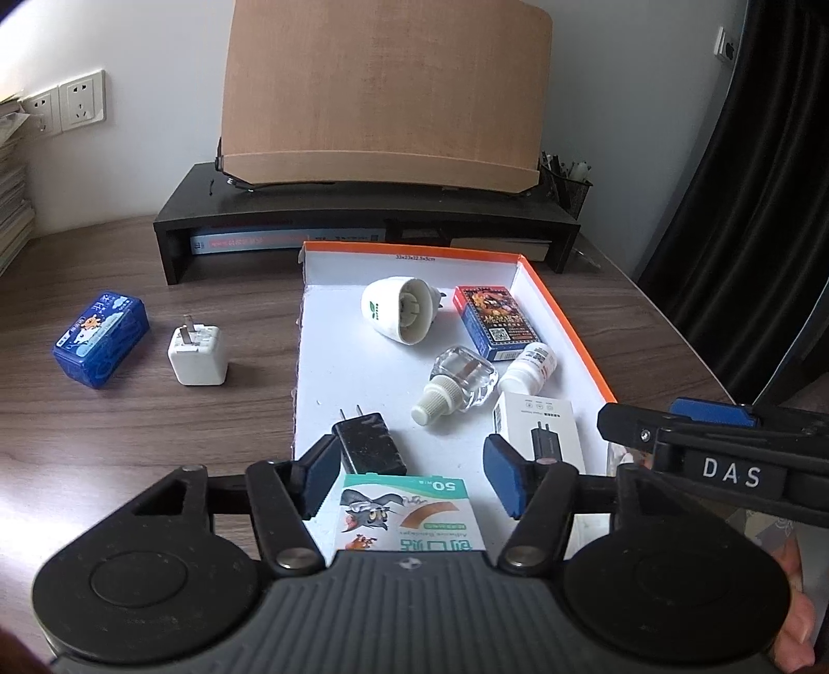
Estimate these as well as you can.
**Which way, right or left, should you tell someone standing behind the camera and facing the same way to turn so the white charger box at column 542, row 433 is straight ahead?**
Right.

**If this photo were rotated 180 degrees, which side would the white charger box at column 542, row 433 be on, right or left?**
Left.

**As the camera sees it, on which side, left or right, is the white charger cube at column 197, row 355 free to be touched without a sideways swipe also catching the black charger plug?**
Left.

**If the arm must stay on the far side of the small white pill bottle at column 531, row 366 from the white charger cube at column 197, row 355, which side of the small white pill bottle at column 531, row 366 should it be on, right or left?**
Right.

